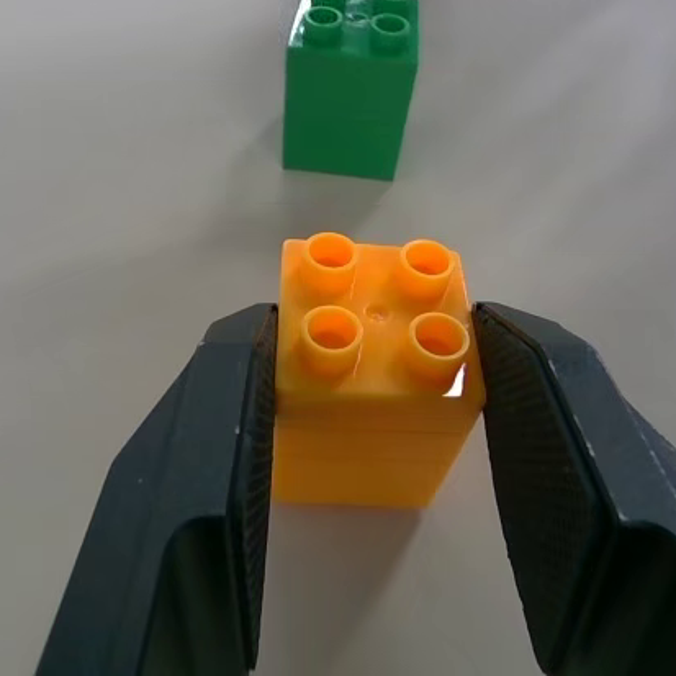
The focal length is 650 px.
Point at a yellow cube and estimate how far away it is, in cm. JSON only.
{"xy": [375, 365], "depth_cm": 9.4}
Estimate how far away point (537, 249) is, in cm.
16.2
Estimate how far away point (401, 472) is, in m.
0.112
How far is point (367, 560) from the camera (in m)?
0.107
